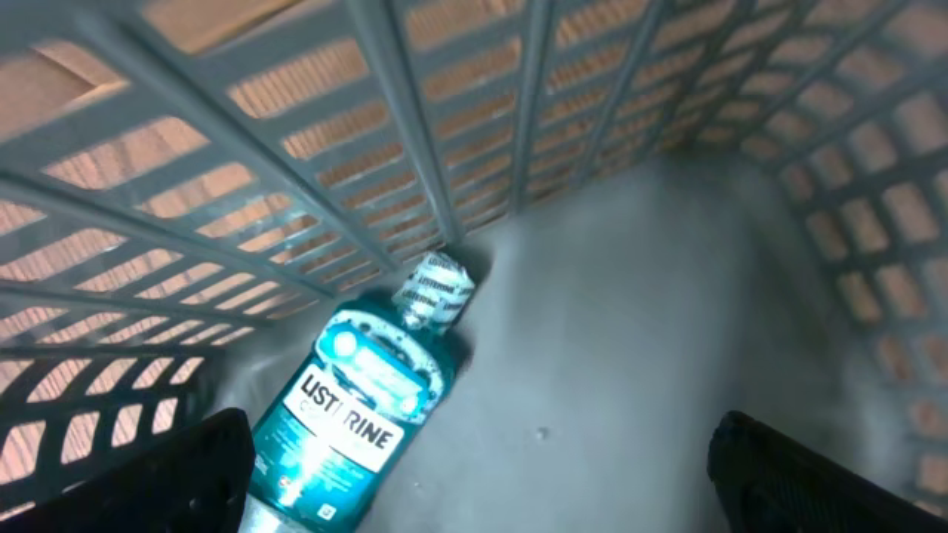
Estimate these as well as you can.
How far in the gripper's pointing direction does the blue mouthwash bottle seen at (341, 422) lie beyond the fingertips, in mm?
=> I'd say 103 mm.
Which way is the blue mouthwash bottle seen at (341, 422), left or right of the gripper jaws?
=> Left, as far as I can tell.
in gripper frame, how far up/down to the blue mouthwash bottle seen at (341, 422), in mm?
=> The gripper should go 96 mm down.
